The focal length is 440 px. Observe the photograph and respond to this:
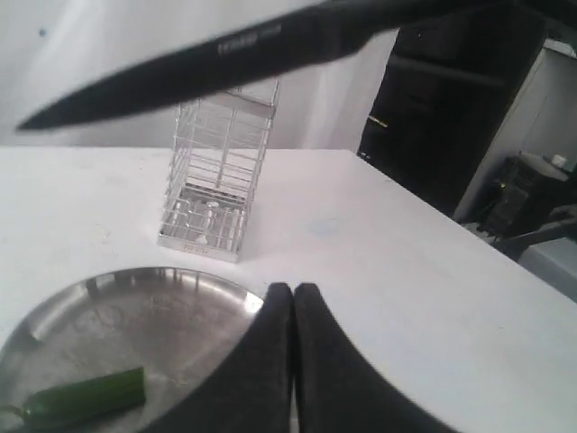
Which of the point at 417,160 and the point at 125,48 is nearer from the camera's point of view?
the point at 125,48

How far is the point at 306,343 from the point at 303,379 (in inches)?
0.42

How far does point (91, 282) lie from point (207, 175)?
355 mm

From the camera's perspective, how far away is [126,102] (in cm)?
19.0

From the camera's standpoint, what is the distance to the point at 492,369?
0.520 metres

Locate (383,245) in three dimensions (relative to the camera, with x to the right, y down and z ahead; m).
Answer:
(0.159, 0.081, 0.729)

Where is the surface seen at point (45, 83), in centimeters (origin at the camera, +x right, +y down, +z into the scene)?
(-34.6, -16.2, 64.3)

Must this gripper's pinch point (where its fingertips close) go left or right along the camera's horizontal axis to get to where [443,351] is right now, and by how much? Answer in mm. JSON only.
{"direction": "right", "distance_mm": 181}

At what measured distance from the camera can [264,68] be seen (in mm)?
189

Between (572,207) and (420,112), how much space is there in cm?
112.9

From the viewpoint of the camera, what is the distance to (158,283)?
465 mm

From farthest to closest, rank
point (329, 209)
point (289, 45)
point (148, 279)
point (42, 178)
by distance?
point (329, 209) → point (42, 178) → point (148, 279) → point (289, 45)

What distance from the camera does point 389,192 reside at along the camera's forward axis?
0.986m

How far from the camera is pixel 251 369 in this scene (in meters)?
0.076

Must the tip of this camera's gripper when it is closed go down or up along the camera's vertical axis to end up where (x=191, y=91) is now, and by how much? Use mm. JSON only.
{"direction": "up", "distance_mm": 77}

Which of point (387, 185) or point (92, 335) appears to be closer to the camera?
point (92, 335)

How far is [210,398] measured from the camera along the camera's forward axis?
6.7cm

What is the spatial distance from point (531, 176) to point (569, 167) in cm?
24.6

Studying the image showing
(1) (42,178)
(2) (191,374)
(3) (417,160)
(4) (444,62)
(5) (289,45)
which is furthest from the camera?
(3) (417,160)

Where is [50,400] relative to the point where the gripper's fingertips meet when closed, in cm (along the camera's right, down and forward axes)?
(-17.2, 11.5, 20.4)

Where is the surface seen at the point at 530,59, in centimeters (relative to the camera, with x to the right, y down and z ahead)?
(104.2, -58.4, 192.1)

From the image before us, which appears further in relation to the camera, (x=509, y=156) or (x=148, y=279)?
(x=509, y=156)

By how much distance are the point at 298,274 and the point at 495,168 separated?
90.82 inches

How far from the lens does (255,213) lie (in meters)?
0.700

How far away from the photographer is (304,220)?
2.386 feet

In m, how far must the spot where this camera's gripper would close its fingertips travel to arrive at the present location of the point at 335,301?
0.443

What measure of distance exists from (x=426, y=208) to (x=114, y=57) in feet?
2.218
